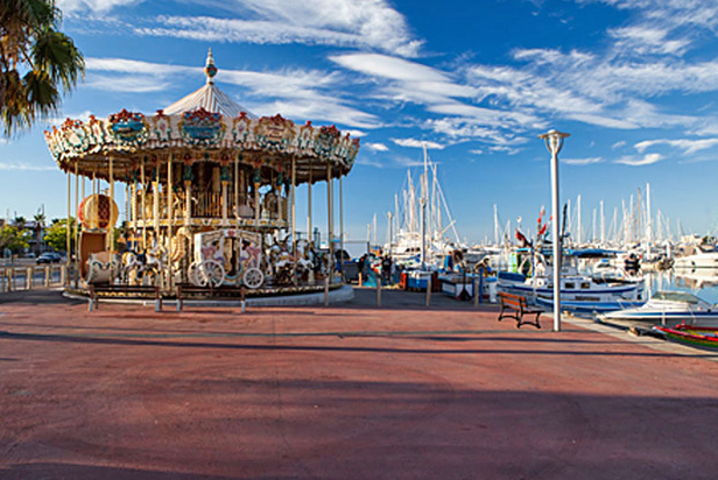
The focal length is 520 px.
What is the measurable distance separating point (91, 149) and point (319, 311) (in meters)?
10.1

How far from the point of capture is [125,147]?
16.9 m

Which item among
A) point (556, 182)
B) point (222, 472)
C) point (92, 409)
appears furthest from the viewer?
point (556, 182)

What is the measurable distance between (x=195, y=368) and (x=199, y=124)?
445 inches

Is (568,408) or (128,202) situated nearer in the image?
(568,408)

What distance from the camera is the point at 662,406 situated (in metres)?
5.60

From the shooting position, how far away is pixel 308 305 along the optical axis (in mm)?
15591

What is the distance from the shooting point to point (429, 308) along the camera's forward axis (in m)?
15.4

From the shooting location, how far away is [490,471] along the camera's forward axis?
3894 millimetres

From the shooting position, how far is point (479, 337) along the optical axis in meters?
9.82

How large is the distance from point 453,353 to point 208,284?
10.3 meters

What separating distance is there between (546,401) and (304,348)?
13.2 ft

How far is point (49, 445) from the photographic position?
4278 mm

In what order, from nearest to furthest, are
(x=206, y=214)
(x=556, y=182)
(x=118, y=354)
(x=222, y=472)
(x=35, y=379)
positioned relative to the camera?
(x=222, y=472)
(x=35, y=379)
(x=118, y=354)
(x=556, y=182)
(x=206, y=214)

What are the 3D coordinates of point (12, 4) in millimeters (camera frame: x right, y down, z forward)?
(-5910, -4021, 8759)

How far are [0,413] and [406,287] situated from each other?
1982cm

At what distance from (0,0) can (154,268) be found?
30.0ft

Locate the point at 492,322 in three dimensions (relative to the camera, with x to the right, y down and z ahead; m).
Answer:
(3.07, 1.90, 11.99)

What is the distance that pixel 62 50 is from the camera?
1050 cm

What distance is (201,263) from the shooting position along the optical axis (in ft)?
53.6

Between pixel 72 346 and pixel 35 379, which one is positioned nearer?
pixel 35 379

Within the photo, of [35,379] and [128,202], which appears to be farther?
[128,202]

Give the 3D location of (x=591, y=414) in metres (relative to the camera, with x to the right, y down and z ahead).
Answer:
(2.35, 1.77, 5.27)
